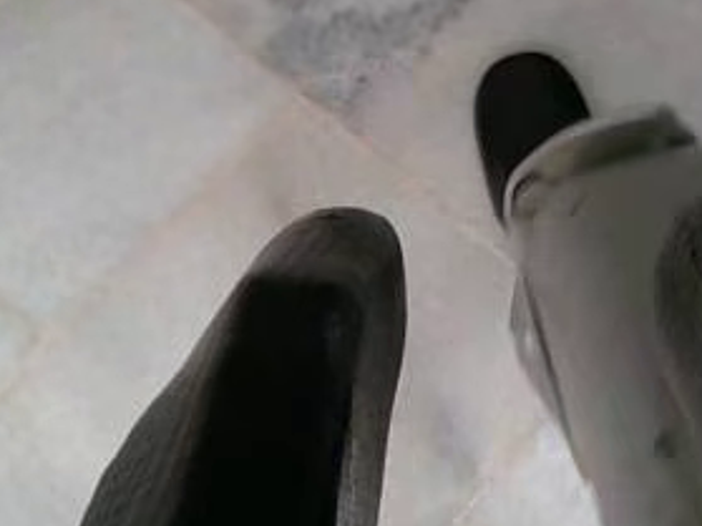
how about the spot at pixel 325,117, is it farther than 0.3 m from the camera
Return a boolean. True
